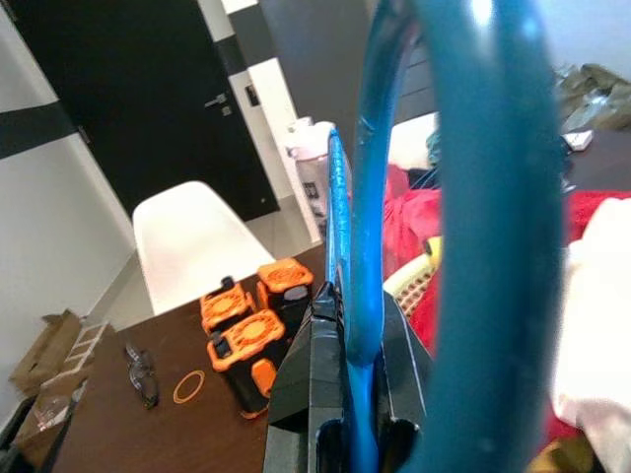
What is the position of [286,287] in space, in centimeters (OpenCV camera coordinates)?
(-4.0, 6.7, 48.9)

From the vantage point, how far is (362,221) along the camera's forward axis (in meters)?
0.070

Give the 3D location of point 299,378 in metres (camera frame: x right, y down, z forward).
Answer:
(-0.003, 0.025, 0.069)

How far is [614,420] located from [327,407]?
0.222 m

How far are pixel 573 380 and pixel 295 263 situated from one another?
36.5 centimetres

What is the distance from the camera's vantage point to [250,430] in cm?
41.7

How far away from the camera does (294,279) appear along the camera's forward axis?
501 millimetres

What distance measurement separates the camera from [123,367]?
603 mm

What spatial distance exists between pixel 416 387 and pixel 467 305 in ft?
0.100

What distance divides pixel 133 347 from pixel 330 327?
577mm

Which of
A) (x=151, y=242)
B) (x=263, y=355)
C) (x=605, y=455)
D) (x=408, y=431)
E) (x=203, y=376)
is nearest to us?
(x=408, y=431)

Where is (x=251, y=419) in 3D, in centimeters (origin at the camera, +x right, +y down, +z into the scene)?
(-7.3, 20.2, 43.0)

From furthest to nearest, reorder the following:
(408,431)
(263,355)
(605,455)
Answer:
(263,355) > (605,455) > (408,431)

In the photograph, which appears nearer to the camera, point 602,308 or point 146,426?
point 602,308

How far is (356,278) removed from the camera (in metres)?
0.069

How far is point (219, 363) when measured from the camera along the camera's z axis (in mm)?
409

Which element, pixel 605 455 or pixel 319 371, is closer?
pixel 319 371

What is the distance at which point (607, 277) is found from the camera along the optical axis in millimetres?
240

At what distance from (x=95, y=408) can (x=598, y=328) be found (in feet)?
1.932

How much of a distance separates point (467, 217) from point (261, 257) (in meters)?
1.156

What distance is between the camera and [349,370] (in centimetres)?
7.0

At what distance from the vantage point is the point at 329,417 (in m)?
0.061

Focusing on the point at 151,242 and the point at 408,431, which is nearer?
the point at 408,431
